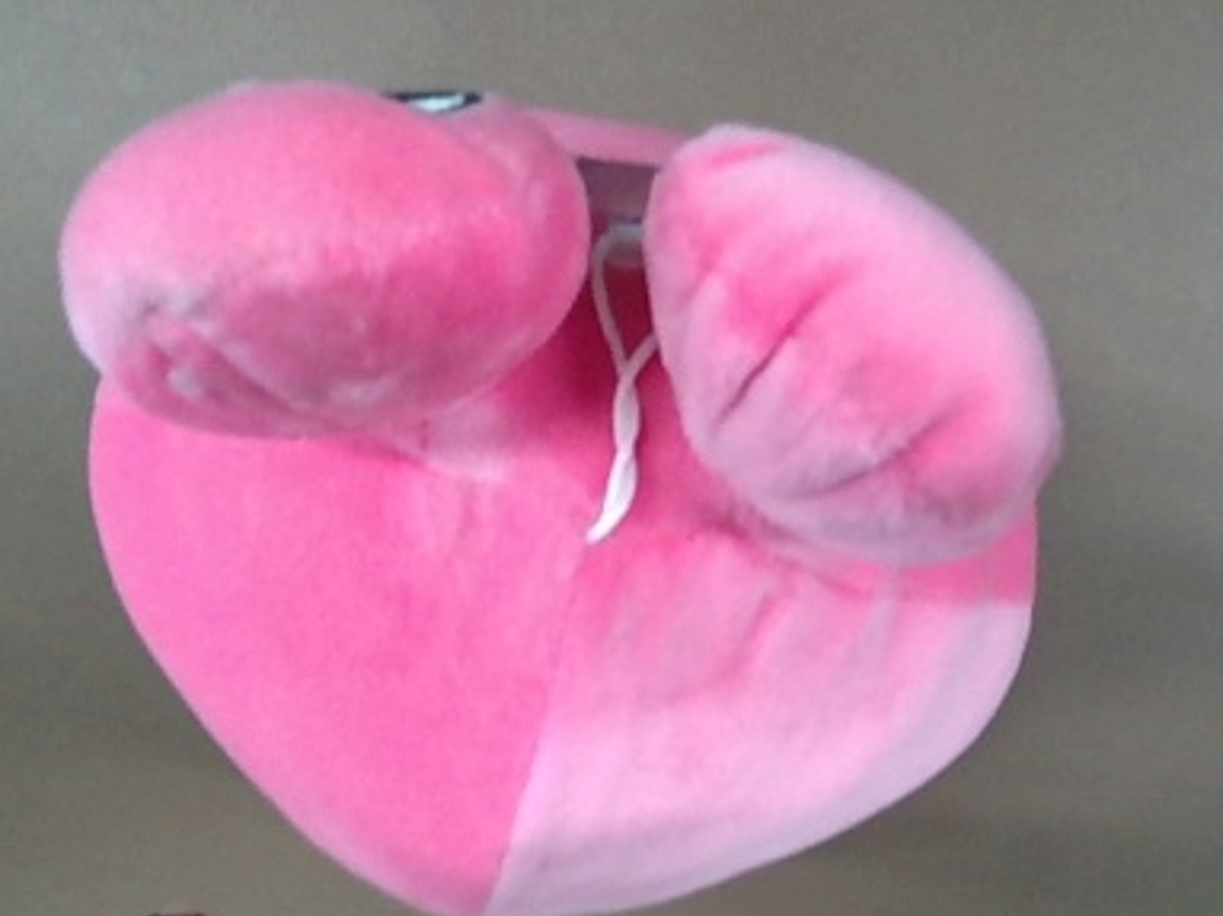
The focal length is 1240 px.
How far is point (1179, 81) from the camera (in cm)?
29.4
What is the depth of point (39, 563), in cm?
32.2
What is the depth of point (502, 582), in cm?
16.8
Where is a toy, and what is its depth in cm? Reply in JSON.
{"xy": [573, 525], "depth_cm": 16.4}
